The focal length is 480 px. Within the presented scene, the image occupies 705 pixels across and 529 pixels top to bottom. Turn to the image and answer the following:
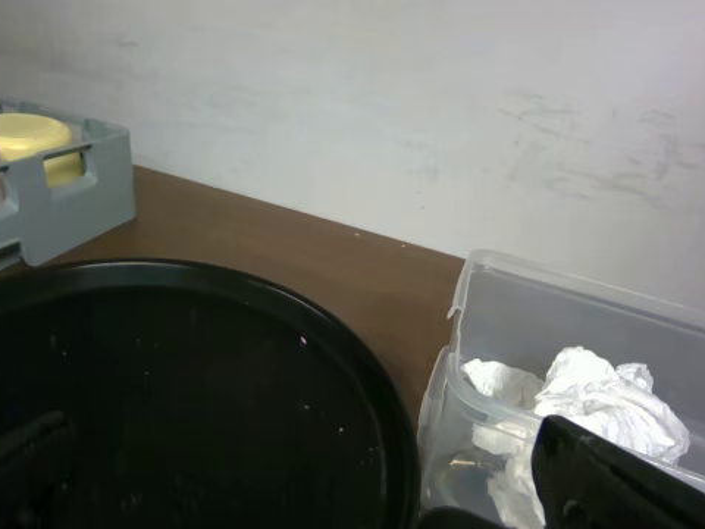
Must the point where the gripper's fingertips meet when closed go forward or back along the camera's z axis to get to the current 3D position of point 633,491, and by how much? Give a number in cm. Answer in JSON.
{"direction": "back", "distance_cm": 2.3}

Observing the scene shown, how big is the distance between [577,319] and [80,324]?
15.32 inches

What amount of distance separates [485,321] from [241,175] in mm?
412

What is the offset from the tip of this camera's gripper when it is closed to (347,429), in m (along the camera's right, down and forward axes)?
(0.006, 0.078, 0.232)

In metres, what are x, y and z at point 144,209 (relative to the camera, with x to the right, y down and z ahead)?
(-0.260, -0.069, 0.571)

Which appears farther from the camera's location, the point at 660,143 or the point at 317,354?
the point at 660,143

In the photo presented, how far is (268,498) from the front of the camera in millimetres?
269

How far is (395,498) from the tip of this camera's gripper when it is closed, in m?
0.21

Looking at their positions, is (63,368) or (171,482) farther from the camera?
(63,368)

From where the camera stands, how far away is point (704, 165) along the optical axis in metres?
0.52

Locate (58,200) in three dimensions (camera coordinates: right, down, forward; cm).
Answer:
(-28.0, -6.1, 42.5)

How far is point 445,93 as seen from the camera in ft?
1.82

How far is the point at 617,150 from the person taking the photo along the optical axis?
538mm

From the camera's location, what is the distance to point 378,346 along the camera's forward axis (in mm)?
426

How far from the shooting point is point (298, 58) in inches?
22.80

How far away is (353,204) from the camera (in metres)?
0.64

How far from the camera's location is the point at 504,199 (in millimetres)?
588

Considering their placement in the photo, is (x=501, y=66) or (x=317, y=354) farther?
(x=501, y=66)

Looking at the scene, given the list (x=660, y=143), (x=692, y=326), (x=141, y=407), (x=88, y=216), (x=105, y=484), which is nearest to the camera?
(x=105, y=484)

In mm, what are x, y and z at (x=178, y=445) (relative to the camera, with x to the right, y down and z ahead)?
(-108, 112, 285)

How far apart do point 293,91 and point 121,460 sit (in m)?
0.47

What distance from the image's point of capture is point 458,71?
1.779 ft

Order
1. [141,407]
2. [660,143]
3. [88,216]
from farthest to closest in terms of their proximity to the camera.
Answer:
[660,143] > [88,216] > [141,407]

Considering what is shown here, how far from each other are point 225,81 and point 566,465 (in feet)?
2.06

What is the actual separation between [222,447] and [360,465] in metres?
0.09

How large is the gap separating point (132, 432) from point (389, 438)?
16.5 cm

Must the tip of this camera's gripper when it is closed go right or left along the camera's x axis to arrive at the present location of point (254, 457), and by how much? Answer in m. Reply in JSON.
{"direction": "left", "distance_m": 0.050}
